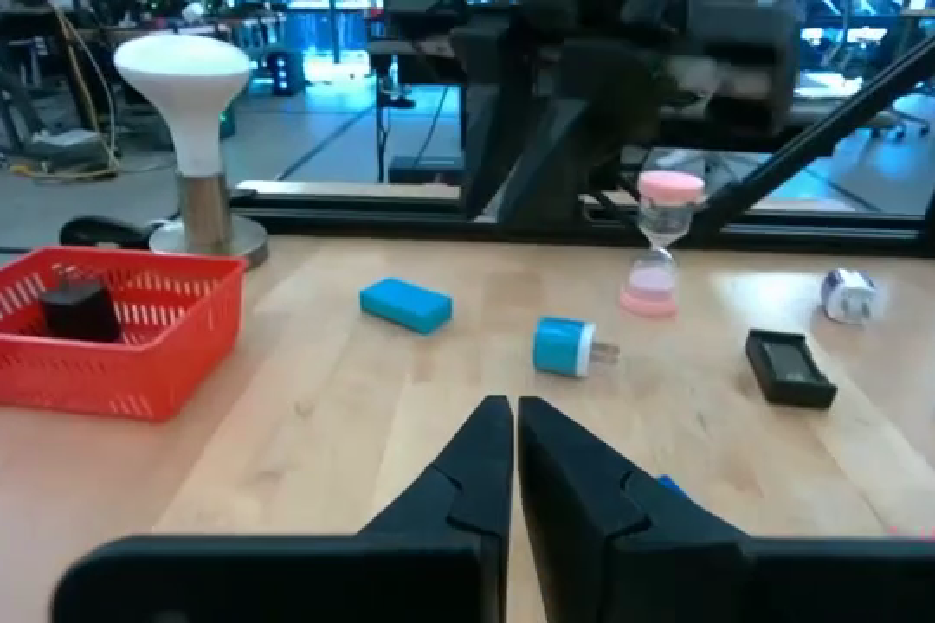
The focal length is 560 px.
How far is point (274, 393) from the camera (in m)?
0.333
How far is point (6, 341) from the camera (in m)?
0.279
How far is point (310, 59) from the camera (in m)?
4.542
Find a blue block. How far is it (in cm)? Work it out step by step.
Pixel: (397, 301)
Edge pixels: (363, 290), (448, 319)
Size in pixels = √((448 - 363)² + (319 - 290)²) = 90 px
True size ≈ 6.7 cm
Distance from the camera = focal length × true size / size in pixels = 560 × 6.7 / 90 = 41.7 cm
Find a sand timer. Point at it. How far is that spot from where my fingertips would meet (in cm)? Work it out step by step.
Where the fingertips would meet: pixel (510, 415), depth ≈ 11.0 cm
Sand timer: pixel (670, 189), depth ≈ 37.5 cm
Ahead = object depth - fingertip depth = 37.5 - 11.0 = 26.5 cm
Right of the fingertips ≈ 13.3 cm
Down from the fingertips ≈ -10.5 cm
Distance = √(ahead² + right² + down²) = √(26.5² + 13.3² + (-10.5)²) = 31.5 cm
